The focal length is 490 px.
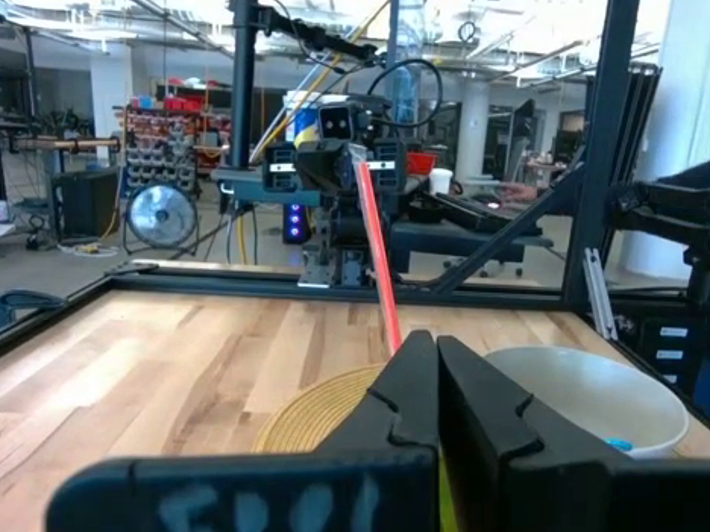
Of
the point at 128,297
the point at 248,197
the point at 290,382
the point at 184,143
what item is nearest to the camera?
the point at 290,382

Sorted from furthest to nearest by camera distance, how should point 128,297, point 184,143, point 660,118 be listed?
1. point 184,143
2. point 660,118
3. point 128,297

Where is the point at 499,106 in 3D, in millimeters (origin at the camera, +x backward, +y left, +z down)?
(-4495, -1355, -1487)

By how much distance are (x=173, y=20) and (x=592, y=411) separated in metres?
5.193

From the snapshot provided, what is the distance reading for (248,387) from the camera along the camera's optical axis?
20.70 inches

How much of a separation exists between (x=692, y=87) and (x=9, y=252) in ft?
16.813

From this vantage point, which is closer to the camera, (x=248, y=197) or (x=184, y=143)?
(x=248, y=197)

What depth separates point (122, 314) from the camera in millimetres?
696

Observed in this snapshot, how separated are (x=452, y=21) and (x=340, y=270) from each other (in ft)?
13.622

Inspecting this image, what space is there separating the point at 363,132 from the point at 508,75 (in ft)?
14.146

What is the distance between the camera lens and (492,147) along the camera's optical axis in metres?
4.608

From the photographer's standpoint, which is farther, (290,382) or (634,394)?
(290,382)

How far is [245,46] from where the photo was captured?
3.819 feet

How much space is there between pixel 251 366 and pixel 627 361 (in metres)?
0.487

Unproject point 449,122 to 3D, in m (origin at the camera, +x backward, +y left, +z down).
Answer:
(-4.502, -0.882, -1.333)

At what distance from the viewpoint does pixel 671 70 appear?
2.966m

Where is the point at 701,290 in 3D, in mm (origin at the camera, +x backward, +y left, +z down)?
(-826, -620, 43)

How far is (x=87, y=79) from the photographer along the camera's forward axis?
196.13 inches

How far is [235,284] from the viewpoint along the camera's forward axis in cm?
81.7

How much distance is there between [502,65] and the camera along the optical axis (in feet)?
14.166

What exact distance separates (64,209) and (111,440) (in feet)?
15.510

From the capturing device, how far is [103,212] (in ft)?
15.181

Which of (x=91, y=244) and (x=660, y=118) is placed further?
(x=91, y=244)
